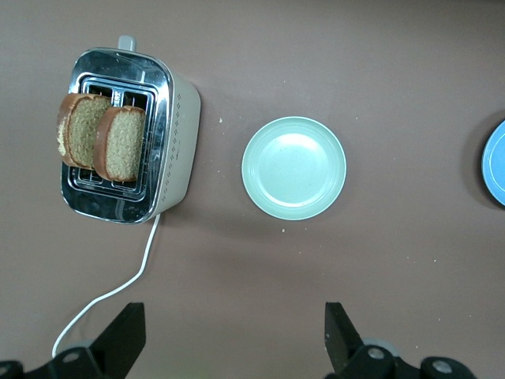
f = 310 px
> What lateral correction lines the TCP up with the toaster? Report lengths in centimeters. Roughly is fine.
Left by 16cm.
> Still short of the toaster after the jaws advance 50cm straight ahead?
Nope.
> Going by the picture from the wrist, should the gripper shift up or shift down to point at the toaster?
Up.
